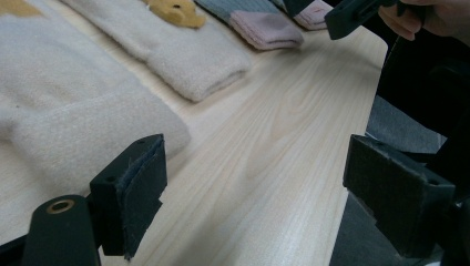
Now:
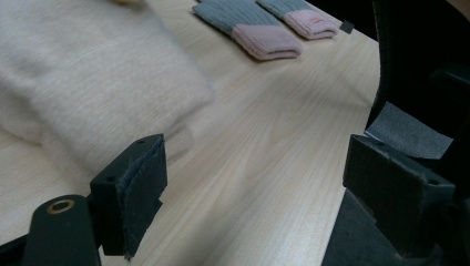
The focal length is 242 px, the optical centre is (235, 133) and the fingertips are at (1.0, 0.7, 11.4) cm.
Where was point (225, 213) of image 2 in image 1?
[225, 217]
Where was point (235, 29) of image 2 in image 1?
[233, 15]
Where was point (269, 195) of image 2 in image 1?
[272, 197]
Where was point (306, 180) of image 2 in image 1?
[309, 180]
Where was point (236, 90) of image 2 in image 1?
[235, 81]
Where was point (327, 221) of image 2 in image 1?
[332, 223]
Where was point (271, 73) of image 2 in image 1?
[271, 64]
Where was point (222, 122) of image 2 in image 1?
[220, 116]
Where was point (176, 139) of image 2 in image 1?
[171, 135]
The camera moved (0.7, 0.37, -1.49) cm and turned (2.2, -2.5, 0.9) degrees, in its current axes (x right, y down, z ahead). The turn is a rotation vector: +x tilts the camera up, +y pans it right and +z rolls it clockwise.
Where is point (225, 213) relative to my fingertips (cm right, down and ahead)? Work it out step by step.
Match in image 1: (225, 217)
Lens distortion: small
Without the rotation = (225, 217) rotated by (-2.2, 2.5, -0.9) degrees = (237, 228)
Shift in y = 228 - 213 = 15 px
Pixels from centre = 228 - 133 = 95 px
Depth = (focal length * move down - pixels from centre * move ahead) / shift = (242 * 0.37 - 95 * (-1.49)) / 15 = (89.54 - (-141.55)) / 15 = 231.09 / 15 = 15.4 cm
Right of the camera = (x - centre x) * depth / focal length = (225 - 235) * 15.4 / 242 = -0.6 cm
Down from the camera = (y - centre y) * depth / focal length = (213 - 133) * 15.4 / 242 = 5.1 cm
From the fingertips = (right, down, depth) - fingertips = (-0.6, 5.1, 15.4) - (1.0, 0.7, 11.4) = (-1.6, 4.4, 4.0) cm
Is that point where the fingertips would close? no
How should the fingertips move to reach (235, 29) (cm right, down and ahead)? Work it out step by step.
Match in image 1: (233, 15)
Lens distortion: small
Without the rotation = (233, 15) rotated by (-2.2, 2.5, -0.9) degrees = (242, 26)
Shift in x = 242 - 235 = 7 px, too small to triangulate
Estimated depth ~ 26.6 cm
Right of the camera = (x - centre x) * depth / focal length = (235 - 235) * 26.6 / 242 = 0.0 cm
Down from the camera = (y - centre y) * depth / focal length = (29 - 133) * 26.6 / 242 = -11.4 cm
From the fingertips = (right, down, depth) - fingertips = (0.0, -11.4, 26.6) - (1.0, 0.7, 11.4) = (-1.0, -12.1, 15.2) cm
Is that point where the fingertips would close? no
